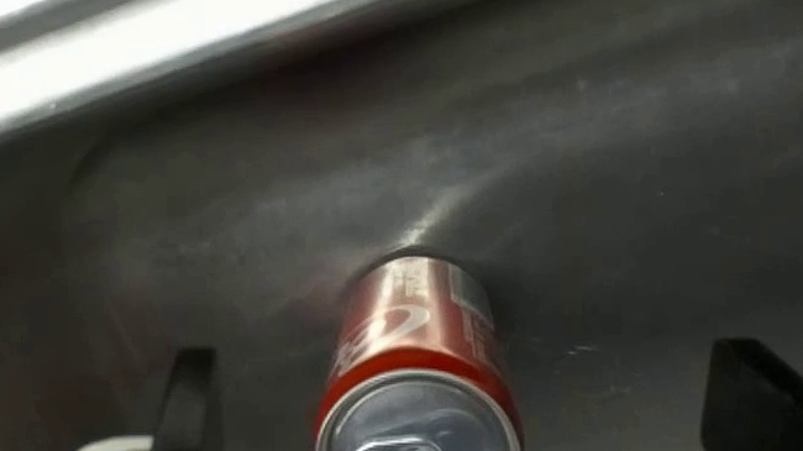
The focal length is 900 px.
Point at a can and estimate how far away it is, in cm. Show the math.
Pixel: (419, 429)
Opposite edges: (321, 404), (513, 404)
Apparent span = 513 − 321 = 192 px
Real span ≈ 5.0 cm
Depth = focal length × real span / apparent span = 900 × 5.0 / 192 = 23.4 cm
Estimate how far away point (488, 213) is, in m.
0.320
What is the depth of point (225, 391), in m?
0.352
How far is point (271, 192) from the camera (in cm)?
32.7
